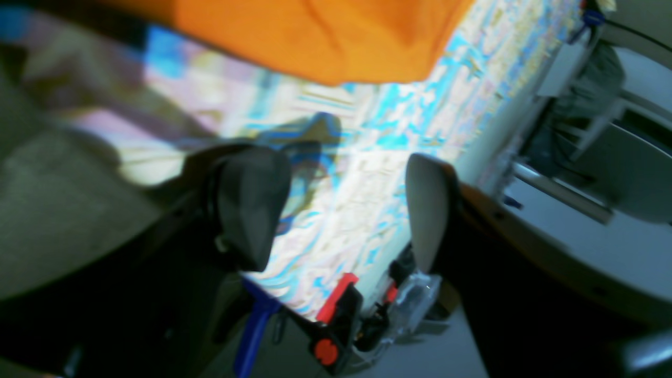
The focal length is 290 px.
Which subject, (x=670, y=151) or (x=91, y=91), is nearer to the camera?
(x=91, y=91)

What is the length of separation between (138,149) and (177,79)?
0.92 inches

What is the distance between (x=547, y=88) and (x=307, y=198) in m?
0.77

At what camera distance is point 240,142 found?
10.7 cm

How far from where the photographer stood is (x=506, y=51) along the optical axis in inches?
11.94

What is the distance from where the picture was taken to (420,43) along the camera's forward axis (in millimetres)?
152

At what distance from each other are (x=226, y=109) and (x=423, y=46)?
4.53 inches

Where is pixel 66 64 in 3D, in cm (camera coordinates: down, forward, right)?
(-2.8, 6.2, -5.9)

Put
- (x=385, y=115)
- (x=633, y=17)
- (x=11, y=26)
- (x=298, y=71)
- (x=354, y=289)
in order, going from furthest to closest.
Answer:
(x=633, y=17) → (x=354, y=289) → (x=385, y=115) → (x=298, y=71) → (x=11, y=26)

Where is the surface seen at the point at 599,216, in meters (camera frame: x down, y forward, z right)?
(0.093, 1.024, 0.953)

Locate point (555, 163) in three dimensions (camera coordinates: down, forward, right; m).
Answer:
(-0.110, 1.152, 0.889)

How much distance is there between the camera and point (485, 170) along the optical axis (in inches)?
27.87

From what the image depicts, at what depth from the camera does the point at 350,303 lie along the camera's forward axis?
0.966 feet

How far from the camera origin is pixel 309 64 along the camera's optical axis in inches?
4.20

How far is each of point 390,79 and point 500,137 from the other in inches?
22.23

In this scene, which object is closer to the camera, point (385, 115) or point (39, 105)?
point (39, 105)

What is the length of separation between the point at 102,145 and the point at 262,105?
50 mm

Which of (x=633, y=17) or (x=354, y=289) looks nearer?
(x=354, y=289)

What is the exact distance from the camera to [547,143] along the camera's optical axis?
118.4 centimetres

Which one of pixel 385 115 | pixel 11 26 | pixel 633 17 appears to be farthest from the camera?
pixel 633 17

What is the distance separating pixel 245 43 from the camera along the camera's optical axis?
0.09m

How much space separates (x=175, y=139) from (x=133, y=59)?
25 millimetres

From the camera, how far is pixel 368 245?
0.992 feet
